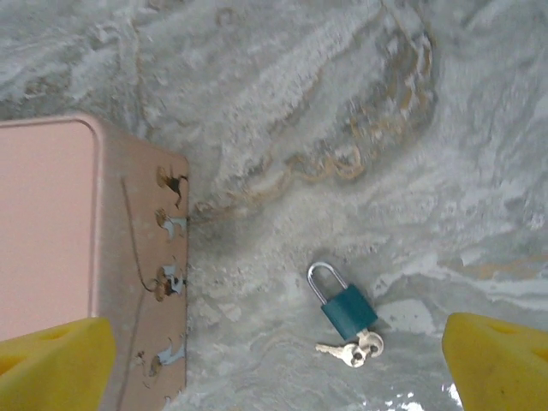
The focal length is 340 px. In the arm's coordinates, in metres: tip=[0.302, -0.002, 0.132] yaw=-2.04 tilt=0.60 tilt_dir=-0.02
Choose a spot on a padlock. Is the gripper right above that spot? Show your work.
Padlock: pixel (347, 308)
Spot straight below the gripper: (332, 278)
Gap right in the image ≈ 0.009 m
Gap up in the image ≈ -0.016 m
Image right, in the arm's axes = (cos(yaw), sin(yaw)) = (cos(-2.04), sin(-2.04)) = (-0.452, -0.892)
Image up, in the arm's axes = (-sin(yaw), cos(yaw)) = (0.892, -0.452)
Move = gap right * image right + gap up * image up = 0.009 * (-0.452, -0.892) + (-0.016) * (0.892, -0.452) = (-0.018, -0.001) m
Goal = tip + move = (0.302, -0.002) + (-0.018, -0.001) = (0.284, -0.003) m
Distance to move = sqrt((-0.018)^2 + (-0.001)^2) = 0.018 m
Lined up (within 0.02 m)? 0.018 < 0.02, so yes
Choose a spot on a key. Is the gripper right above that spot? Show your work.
Key: pixel (347, 351)
Spot straight below the gripper: (332, 278)
Gap right in the image ≈ 0.007 m
Gap up in the image ≈ -0.043 m
Image right, in the arm's axes = (cos(yaw), sin(yaw)) = (cos(-2.04), sin(-2.04)) = (-0.452, -0.892)
Image up, in the arm's axes = (-sin(yaw), cos(yaw)) = (0.892, -0.452)
Move = gap right * image right + gap up * image up = 0.007 * (-0.452, -0.892) + (-0.043) * (0.892, -0.452) = (-0.042, 0.013) m
Goal = tip + move = (0.302, -0.002) + (-0.042, 0.013) = (0.260, 0.011) m
Distance to move = sqrt((-0.042)^2 + 0.013^2) = 0.044 m
Lined up (within 0.02 m)? 0.044 >= 0.02, so no
